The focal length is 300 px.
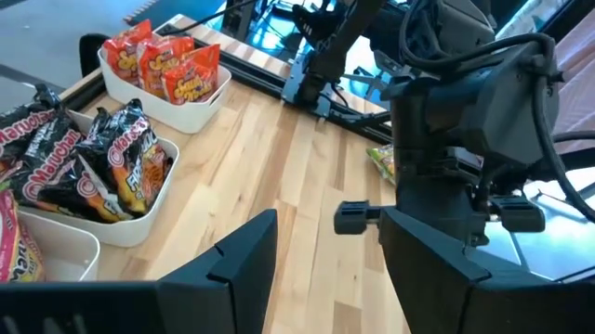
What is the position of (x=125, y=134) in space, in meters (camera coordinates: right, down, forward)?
(-0.206, -0.043, 0.354)

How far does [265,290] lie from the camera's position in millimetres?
87

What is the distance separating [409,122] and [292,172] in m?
0.366

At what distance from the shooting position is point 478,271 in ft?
0.202

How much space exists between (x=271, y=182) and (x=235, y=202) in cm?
8.8

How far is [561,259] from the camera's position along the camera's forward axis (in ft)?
8.223

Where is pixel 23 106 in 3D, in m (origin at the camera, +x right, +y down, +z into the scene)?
(-0.327, -0.076, 0.352)

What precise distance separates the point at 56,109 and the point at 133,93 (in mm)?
154

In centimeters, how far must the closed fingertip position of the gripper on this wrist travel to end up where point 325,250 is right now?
42.5

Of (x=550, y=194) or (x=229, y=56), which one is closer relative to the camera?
(x=229, y=56)

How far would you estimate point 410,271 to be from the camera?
0.082 m

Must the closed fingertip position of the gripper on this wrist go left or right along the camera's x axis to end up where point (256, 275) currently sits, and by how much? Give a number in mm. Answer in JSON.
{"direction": "left", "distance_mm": 21}

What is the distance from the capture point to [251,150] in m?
0.604

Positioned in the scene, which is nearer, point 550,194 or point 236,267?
point 236,267

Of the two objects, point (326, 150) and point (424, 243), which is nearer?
point (424, 243)

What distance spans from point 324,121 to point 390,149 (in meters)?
0.178

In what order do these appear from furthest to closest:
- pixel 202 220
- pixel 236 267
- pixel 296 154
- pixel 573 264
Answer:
pixel 573 264 → pixel 296 154 → pixel 202 220 → pixel 236 267

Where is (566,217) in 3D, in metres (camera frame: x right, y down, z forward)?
(2.785, 0.494, 3.109)

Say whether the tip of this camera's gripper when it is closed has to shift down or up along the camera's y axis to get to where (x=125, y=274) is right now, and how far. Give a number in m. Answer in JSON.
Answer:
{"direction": "down", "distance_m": 0.111}

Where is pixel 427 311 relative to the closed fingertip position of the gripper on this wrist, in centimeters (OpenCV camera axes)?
(2.2, 1.6, -3.5)

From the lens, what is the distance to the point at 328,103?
78.1cm

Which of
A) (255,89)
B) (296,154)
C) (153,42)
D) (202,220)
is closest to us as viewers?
(202,220)

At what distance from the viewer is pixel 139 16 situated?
7.253ft

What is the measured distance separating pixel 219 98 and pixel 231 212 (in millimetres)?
246

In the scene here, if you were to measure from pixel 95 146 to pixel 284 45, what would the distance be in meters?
2.649

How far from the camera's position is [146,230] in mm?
390

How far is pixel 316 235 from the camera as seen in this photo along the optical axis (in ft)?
1.736
